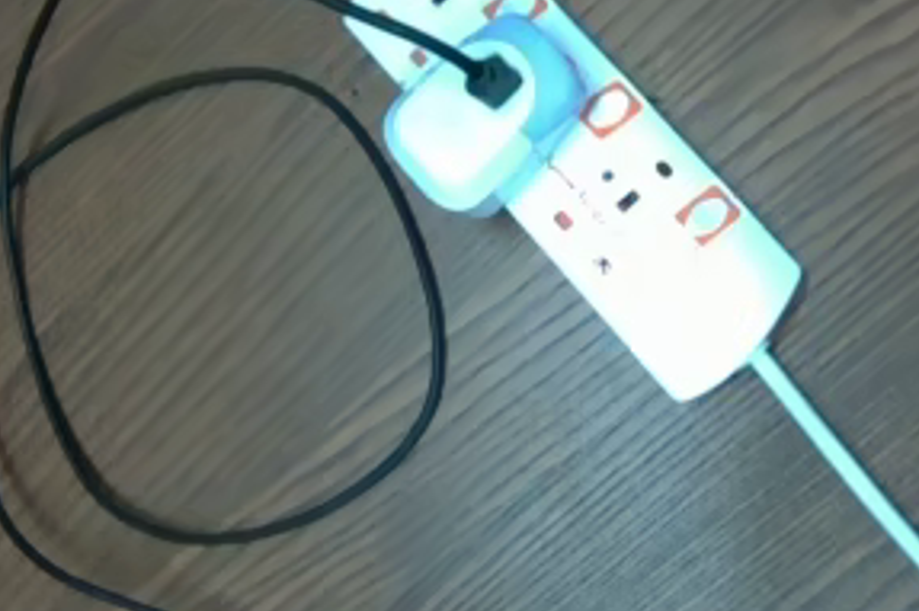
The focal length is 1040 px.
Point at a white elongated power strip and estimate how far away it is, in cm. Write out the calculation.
Position in the image: (626, 206)
Edge pixels: (657, 375), (790, 255)
Size in pixels = sqrt((790 - 657)^2 + (375 - 255)^2) = 179 px
Real size ≈ 6.4 cm
Depth = focal length * real size / size in pixels = 1040 * 6.4 / 179 = 37.2 cm
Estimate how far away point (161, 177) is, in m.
0.46
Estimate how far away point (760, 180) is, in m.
0.40
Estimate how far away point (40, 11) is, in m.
0.47
